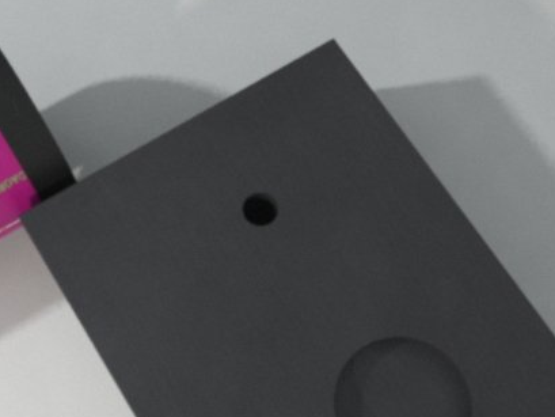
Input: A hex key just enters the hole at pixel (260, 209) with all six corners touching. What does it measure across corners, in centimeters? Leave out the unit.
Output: 1.3
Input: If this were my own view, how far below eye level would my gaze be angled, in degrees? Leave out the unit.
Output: 69
